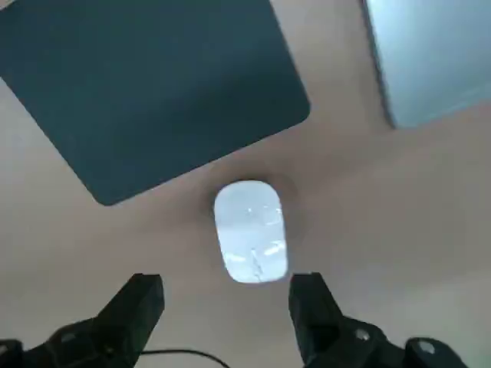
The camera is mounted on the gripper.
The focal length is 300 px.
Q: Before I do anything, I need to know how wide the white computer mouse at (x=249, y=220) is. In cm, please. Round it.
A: 6
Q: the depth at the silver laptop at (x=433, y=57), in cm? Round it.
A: 21
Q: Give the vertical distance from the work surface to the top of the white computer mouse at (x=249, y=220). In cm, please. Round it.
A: 2
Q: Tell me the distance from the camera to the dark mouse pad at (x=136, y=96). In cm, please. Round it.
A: 23
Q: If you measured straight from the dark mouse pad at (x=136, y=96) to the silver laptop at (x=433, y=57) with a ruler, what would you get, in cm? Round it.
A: 22
